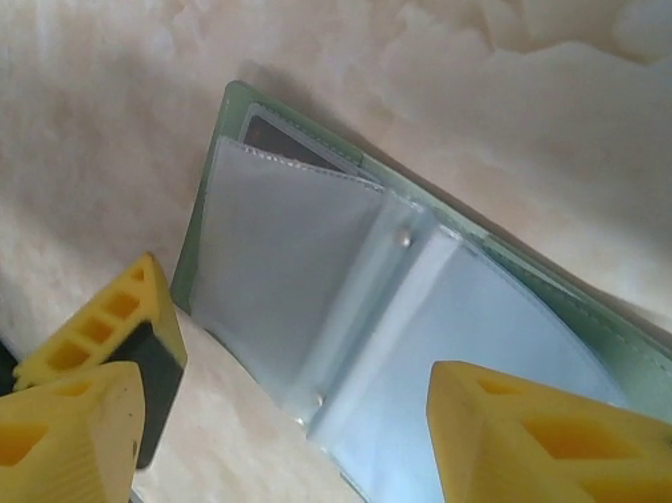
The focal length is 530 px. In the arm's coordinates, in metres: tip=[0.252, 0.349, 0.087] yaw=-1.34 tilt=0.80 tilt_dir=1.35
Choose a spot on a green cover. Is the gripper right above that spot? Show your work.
Green cover: at (664, 389)
Going straight down, the gripper lands at: (456, 292)
Offset right in the image ~ 0.047 m
Offset up in the image ~ -0.012 m
Image right, in the arm's axes = (cos(yaw), sin(yaw)) = (cos(-1.34), sin(-1.34)) = (0.229, -0.973)
Image up, in the arm's axes = (-sin(yaw), cos(yaw)) = (0.973, 0.229)
Move = offset right * image right + offset up * image up = 0.047 * (0.229, -0.973) + (-0.012) * (0.973, 0.229) = (-0.001, -0.048) m
New position = tip + move = (0.252, 0.349) + (-0.001, -0.048) = (0.251, 0.301) m
Length of the move = sqrt((-0.001)**2 + (-0.048)**2) = 0.048 m
Lined up (within 0.02 m)? 0.048 >= 0.02, so no
